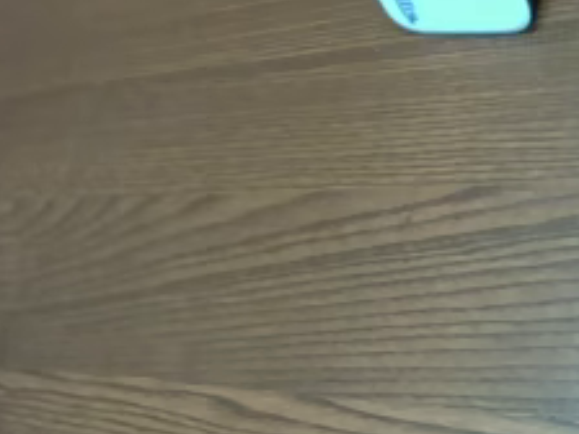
Depth of the spot at x=469, y=45 from the viewer, in cm? No need to be exact.
=> Around 48 cm.
how about the spot at x=187, y=370, is it farther than 89 cm from the camera
Yes or no?
=> no
Which one is closer up, the spot at x=381, y=27 or the spot at x=65, y=257?
=> The spot at x=381, y=27.
distance camera the spot at x=518, y=373
Report lengths in cm. No need to be exact.
=> Depth: 40 cm.
does the spot at x=505, y=424 sit closer to the lens than the spot at x=386, y=285 does
Yes or no?
=> yes
Find the distance between the spot at x=518, y=373 and the spot at x=386, y=285. Report lengths in cm. No need to be exact.
=> About 9 cm apart.
